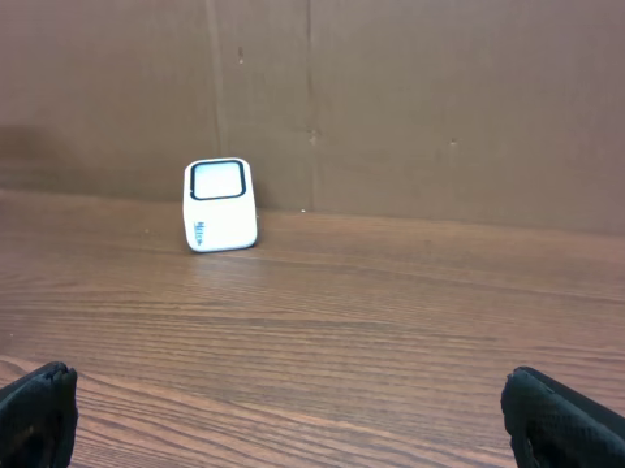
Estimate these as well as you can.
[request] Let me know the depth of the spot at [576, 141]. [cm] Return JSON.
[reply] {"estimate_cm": 53.1}
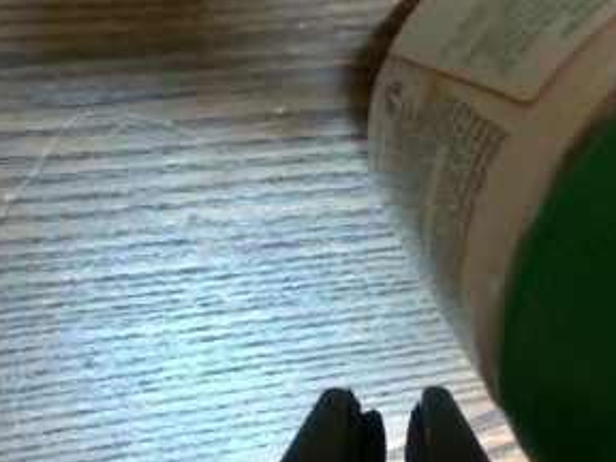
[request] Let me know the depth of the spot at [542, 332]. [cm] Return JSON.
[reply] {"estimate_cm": 6.7}
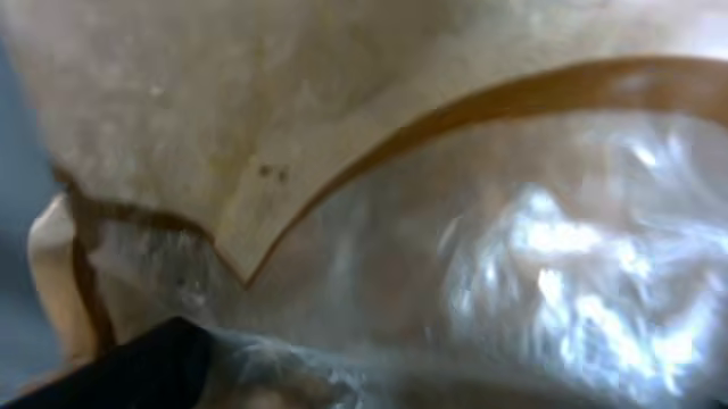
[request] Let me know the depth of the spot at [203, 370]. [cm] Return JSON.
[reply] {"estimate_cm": 9.4}
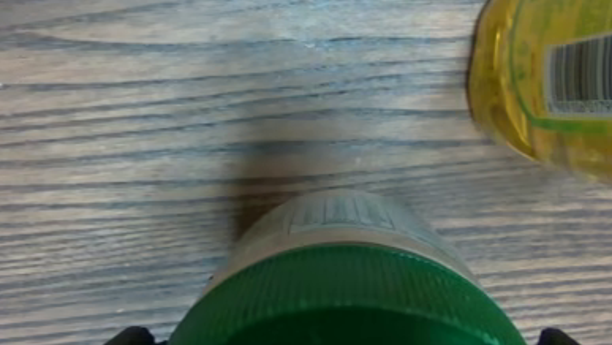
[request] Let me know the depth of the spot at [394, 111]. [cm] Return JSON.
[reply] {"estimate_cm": 16.0}
